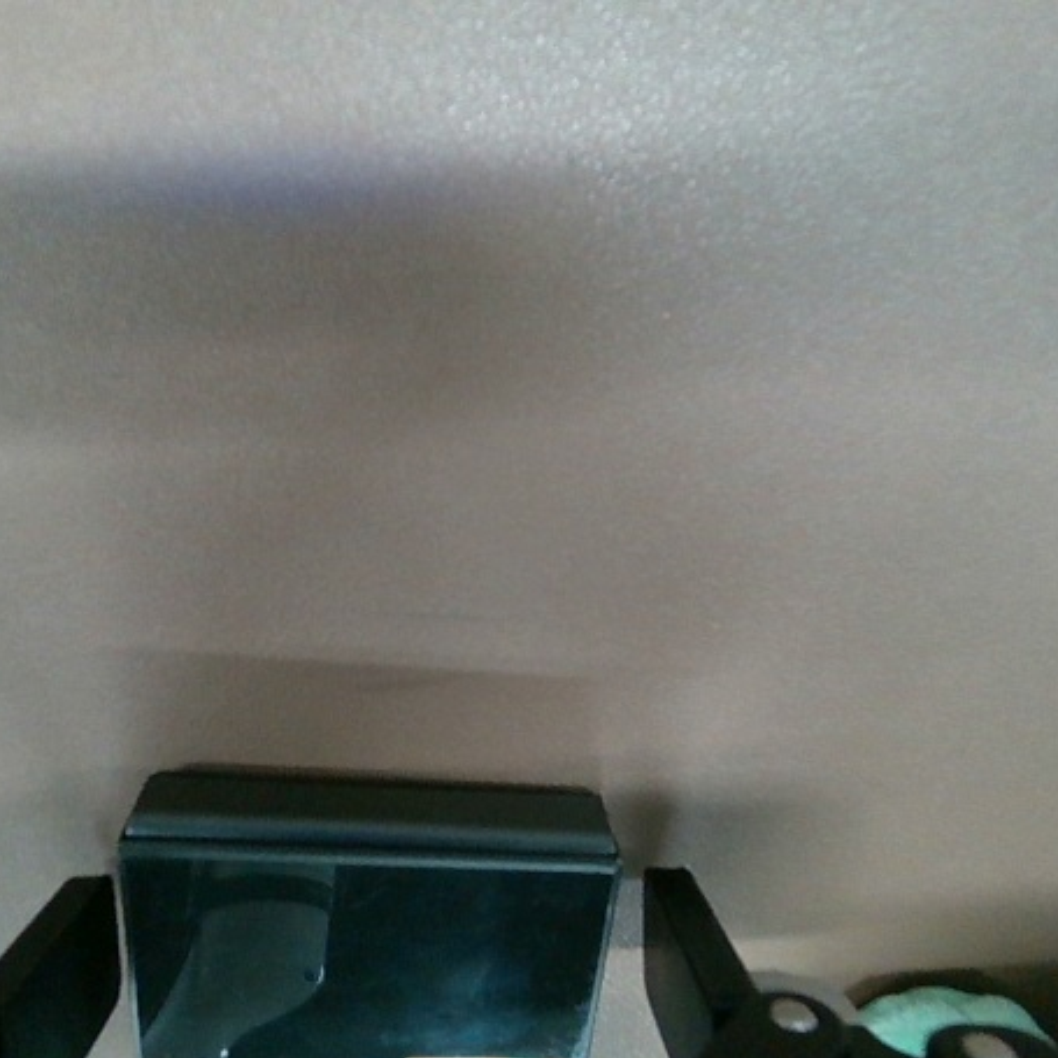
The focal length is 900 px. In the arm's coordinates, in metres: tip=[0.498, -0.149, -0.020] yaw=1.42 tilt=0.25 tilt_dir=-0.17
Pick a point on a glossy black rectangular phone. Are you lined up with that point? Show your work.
Glossy black rectangular phone: pixel (373, 968)
Spot straight below the gripper: (381, 889)
Gap right in the image ≈ 0.001 m
Gap up in the image ≈ 0.011 m (measured in the arm's xy plane; from this camera angle, the point appears below the landing spot)
Image right, in the arm's axes = (cos(yaw), sin(yaw)) = (cos(1.42), sin(1.42)) = (0.150, 0.989)
Image up, in the arm's axes = (-sin(yaw), cos(yaw)) = (-0.989, 0.150)
Move = gap right * image right + gap up * image up = 0.001 * (0.150, 0.989) + 0.011 * (-0.989, 0.150) = (-0.011, 0.003) m
Goal = tip + move = (0.498, -0.149) + (-0.011, 0.003) = (0.487, -0.146) m
Length of the move = sqrt((-0.011)^2 + 0.003^2) = 0.011 m
Lined up (within 0.02 m)? 0.011 < 0.02, so yes
